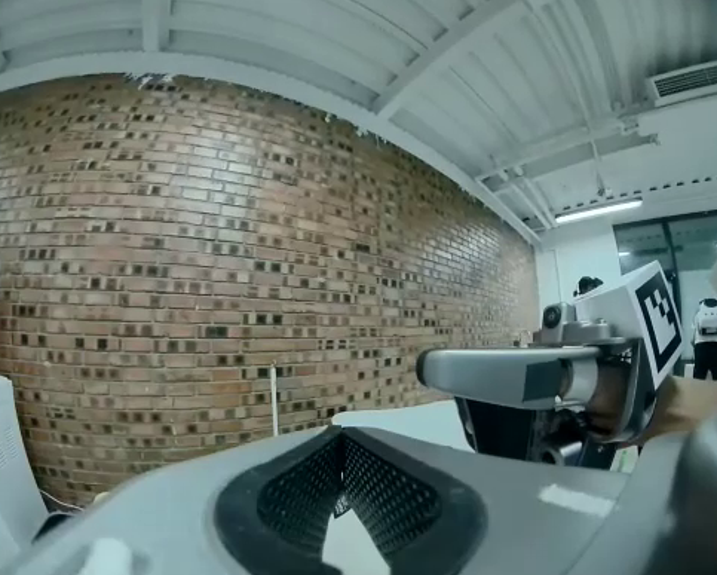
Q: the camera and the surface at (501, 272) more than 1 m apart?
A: yes
